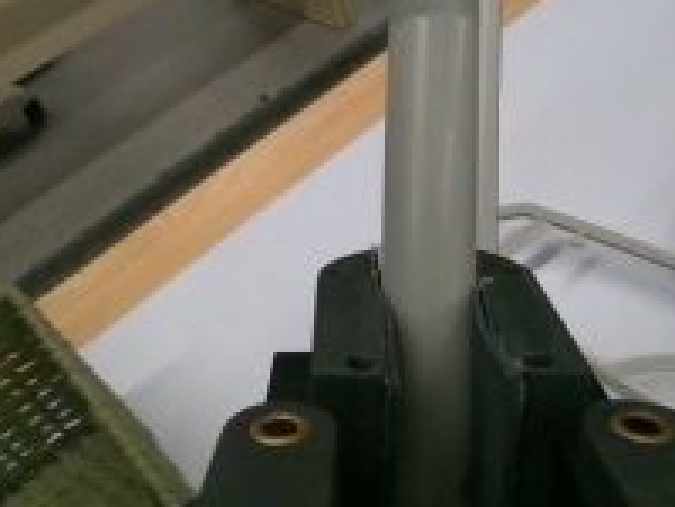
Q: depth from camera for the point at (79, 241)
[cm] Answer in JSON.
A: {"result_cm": 154.1}
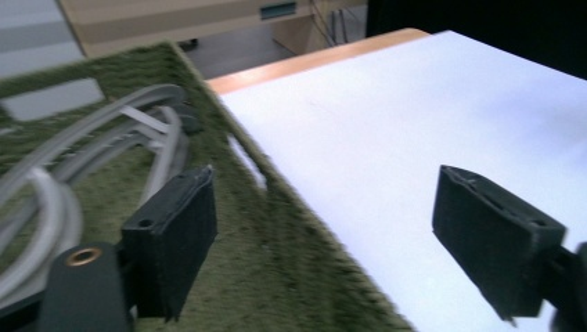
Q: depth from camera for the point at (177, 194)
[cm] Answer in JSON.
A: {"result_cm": 7.9}
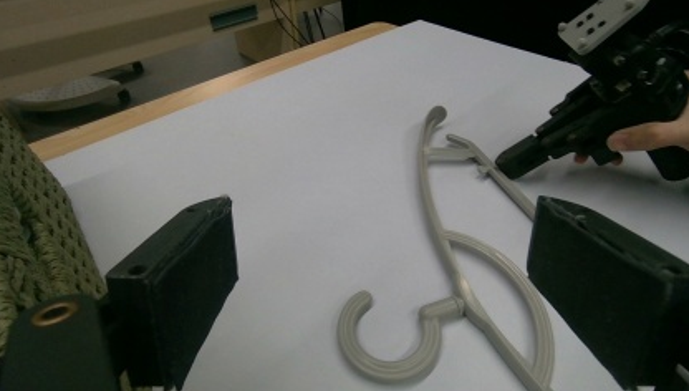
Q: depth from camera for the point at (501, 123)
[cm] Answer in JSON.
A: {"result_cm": 40.1}
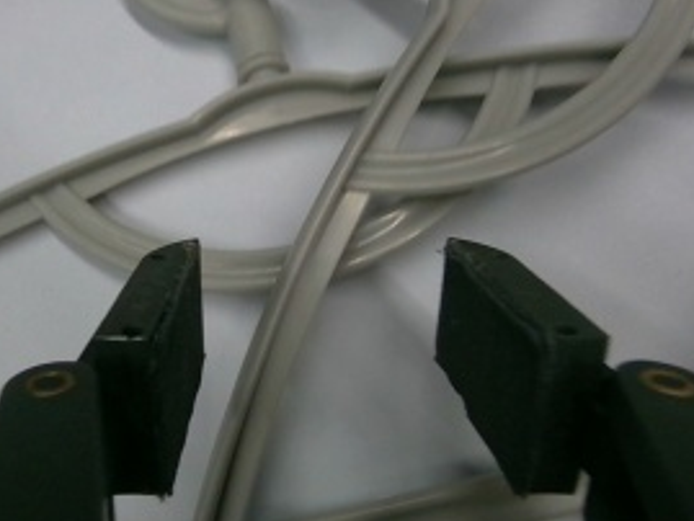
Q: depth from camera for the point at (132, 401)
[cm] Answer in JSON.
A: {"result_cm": 6.7}
